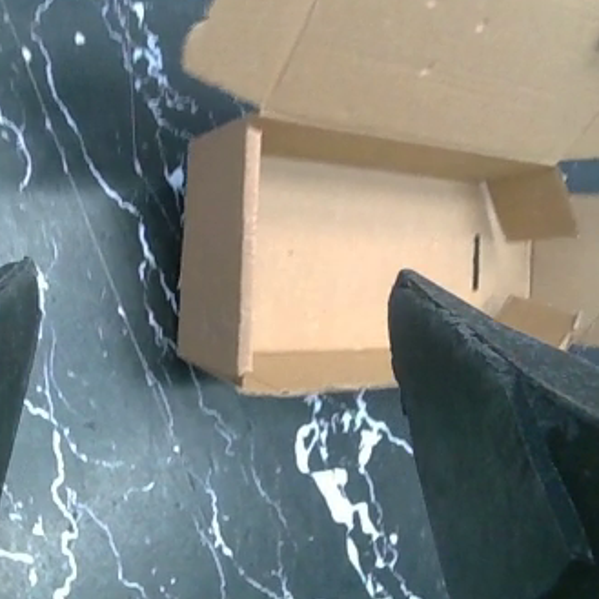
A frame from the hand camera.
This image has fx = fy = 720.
Q: How far to go forward till I'm level with the brown cardboard box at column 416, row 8? Tell me briefly.
A: Estimated 5.2 in.
Q: Looking at the gripper, is the brown cardboard box off to its left or its right? Tell me briefly.
A: I'd say right.
